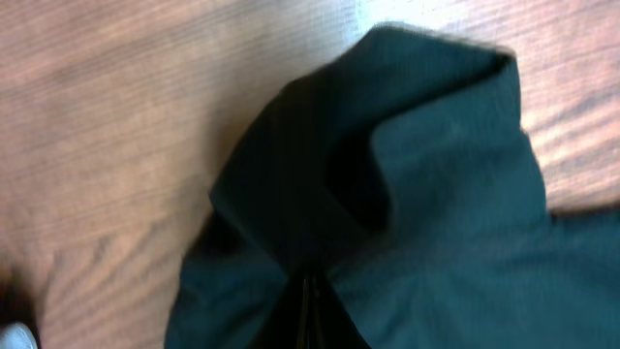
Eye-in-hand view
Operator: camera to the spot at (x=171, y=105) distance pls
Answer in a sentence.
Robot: The spot at (x=171, y=105) is at a depth of 15.8 cm.
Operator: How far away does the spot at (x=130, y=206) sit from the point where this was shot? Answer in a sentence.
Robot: The camera is separated from the spot at (x=130, y=206) by 17.4 cm.
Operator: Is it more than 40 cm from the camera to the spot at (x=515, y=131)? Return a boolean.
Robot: False
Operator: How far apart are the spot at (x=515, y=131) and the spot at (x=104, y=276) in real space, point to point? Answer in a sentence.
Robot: The spot at (x=515, y=131) and the spot at (x=104, y=276) sit about 24.1 cm from each other.
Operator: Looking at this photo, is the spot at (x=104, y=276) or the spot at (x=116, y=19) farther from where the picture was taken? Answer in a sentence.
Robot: Of the spot at (x=104, y=276) and the spot at (x=116, y=19), the more distant from the viewpoint is the spot at (x=104, y=276).
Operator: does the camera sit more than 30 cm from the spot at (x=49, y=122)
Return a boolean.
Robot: False
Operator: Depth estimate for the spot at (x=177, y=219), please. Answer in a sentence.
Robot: From the look of it, the spot at (x=177, y=219) is 17.5 cm from the camera.
